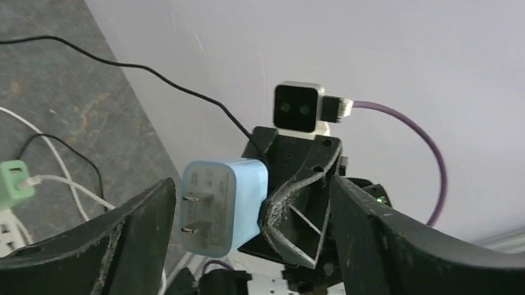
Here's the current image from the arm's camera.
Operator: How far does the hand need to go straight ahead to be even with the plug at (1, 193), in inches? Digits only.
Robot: 3.7
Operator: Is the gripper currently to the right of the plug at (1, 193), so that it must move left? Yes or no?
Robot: yes
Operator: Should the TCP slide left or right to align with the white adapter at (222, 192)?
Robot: left
